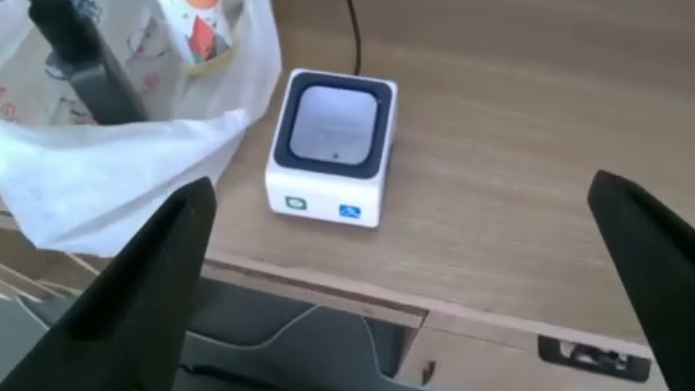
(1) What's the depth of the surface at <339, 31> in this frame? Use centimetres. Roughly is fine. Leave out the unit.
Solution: 53
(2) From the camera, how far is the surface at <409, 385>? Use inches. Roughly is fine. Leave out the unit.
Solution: 38
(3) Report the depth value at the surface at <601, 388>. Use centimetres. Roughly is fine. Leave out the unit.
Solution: 62
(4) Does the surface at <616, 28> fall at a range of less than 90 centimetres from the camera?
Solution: Yes
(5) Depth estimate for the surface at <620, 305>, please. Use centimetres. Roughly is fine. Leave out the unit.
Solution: 38
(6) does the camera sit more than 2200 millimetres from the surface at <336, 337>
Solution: No
